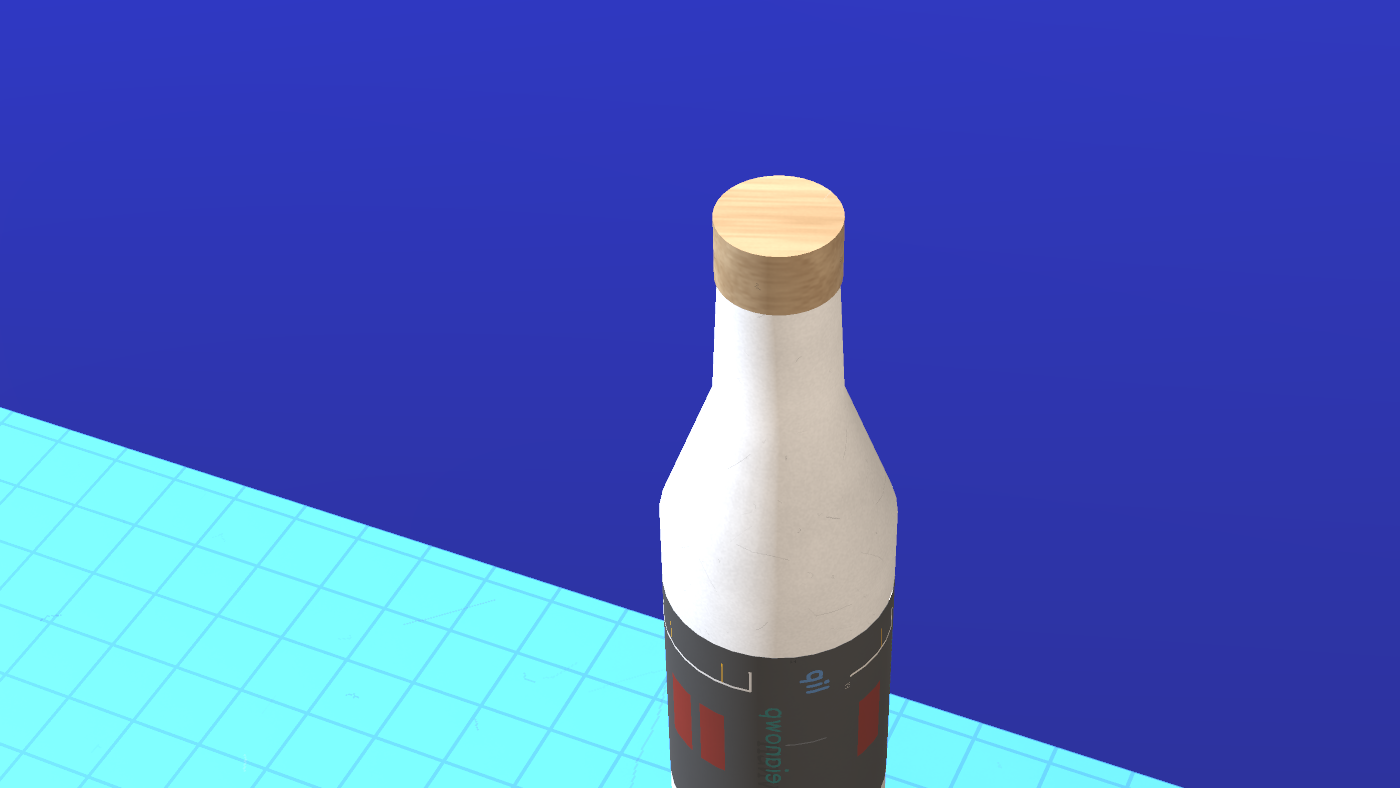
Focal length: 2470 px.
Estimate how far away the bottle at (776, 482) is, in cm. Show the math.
Physical size ≈ 5.5 cm
Edge pixels: (666, 482), (890, 482)
Size in the image = 890 - 666 = 224 px
Distance = focal length · physical size / size in the image = 2470 · 5.5 / 224 = 60.6 cm
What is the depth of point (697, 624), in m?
0.62
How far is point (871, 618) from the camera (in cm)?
62.1
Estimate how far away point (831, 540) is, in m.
0.60
